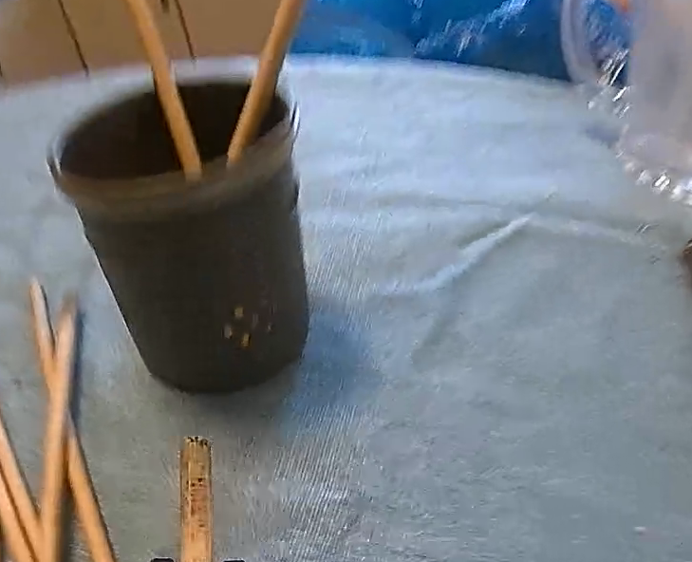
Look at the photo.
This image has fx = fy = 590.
Quick one: depth of point (551, 36)? [m] 0.49 m from the camera.
Quick one: depth of point (431, 422)? [m] 0.21 m from the camera.
Quick one: depth of point (594, 324)? [m] 0.25 m from the camera.
